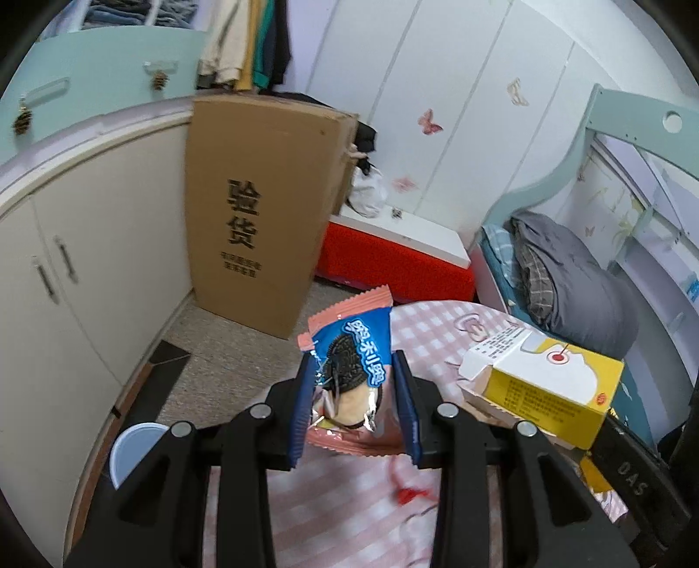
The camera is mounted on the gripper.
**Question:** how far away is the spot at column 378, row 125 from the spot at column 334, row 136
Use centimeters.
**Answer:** It comes to 72.2 cm.

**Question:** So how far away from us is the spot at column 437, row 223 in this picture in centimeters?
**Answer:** The camera is 139.9 cm from the spot at column 437, row 223.

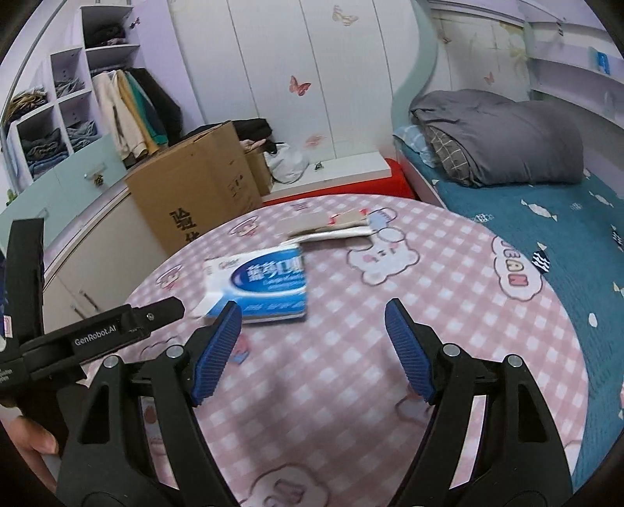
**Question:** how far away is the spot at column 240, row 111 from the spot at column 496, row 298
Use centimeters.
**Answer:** It comes to 149.1 cm.

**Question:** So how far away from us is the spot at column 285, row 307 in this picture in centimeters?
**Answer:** The camera is 20.8 cm from the spot at column 285, row 307.

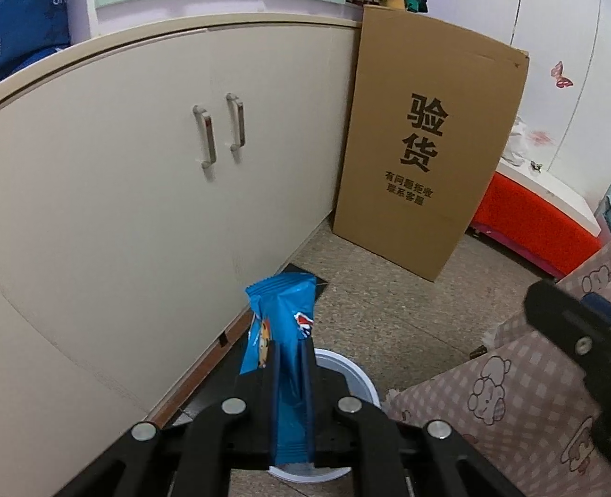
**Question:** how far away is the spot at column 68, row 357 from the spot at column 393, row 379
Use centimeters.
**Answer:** It comes to 77.1 cm.

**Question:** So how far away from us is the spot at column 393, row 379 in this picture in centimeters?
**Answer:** The camera is 73.1 cm from the spot at column 393, row 379.

